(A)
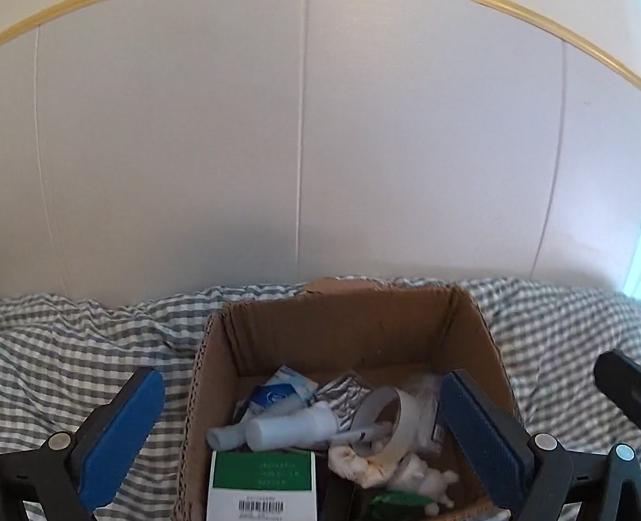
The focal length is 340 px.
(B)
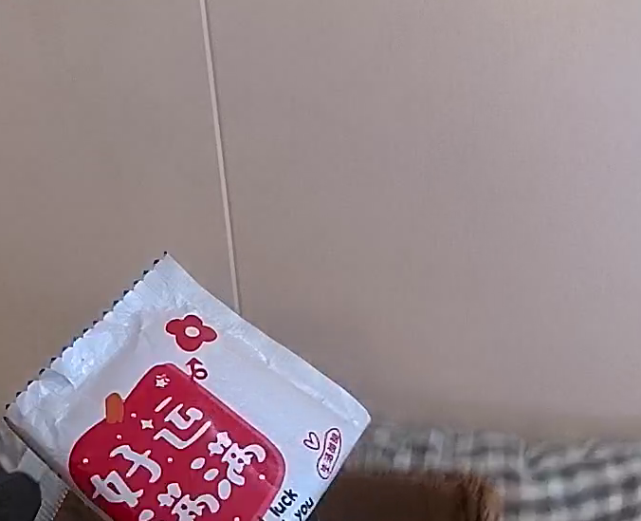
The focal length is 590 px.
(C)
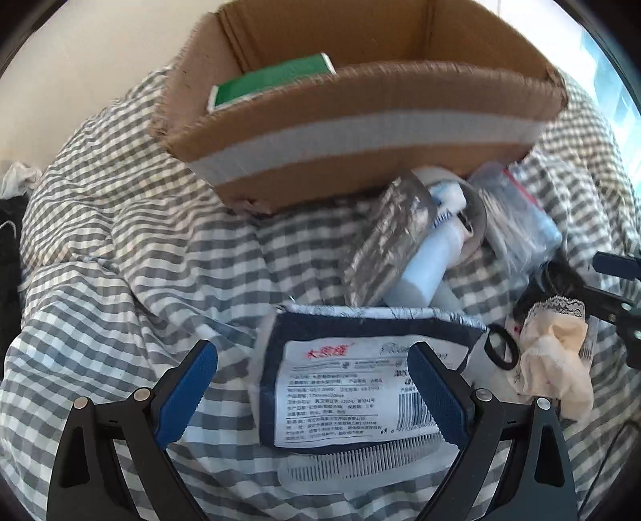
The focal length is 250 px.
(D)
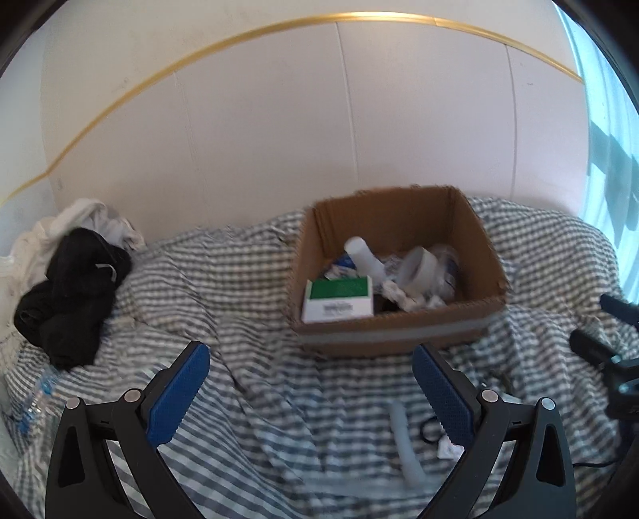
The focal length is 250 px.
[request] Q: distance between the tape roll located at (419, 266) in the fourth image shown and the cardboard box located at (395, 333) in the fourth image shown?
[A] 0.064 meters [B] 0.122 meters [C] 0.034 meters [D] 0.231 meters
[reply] B
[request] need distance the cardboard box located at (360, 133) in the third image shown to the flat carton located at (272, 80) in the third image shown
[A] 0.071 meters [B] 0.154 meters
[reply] A
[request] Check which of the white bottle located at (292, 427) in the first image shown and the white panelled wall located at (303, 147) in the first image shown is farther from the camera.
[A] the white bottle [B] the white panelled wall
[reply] B
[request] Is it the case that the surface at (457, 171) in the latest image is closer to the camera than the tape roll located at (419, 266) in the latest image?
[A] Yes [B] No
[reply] B
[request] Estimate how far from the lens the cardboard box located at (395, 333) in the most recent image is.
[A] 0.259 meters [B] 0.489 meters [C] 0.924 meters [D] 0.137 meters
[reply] A
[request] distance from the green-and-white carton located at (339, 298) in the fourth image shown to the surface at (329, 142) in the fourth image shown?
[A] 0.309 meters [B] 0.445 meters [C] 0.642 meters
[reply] A
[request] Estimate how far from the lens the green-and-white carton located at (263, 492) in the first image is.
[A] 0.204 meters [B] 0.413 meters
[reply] A
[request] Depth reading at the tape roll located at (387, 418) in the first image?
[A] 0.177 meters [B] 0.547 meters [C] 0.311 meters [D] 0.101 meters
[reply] C
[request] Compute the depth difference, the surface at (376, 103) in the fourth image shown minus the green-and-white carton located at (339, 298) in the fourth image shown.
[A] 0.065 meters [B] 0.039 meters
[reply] A
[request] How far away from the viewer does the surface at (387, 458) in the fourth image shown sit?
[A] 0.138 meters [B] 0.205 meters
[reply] B
